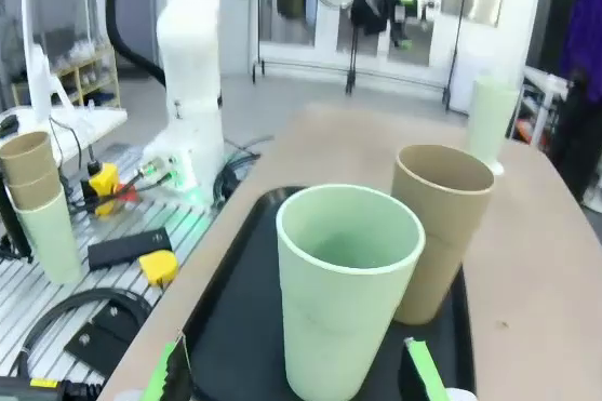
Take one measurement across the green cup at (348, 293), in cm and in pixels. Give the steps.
True size ≈ 7.5 cm
Edge pixels: (282, 298), (405, 290)
Apparent size = sqrt((405 - 282)^2 + (298 - 290)^2) = 123 px
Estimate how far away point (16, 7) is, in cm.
207.5
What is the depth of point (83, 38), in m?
2.934
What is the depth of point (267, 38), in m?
3.593
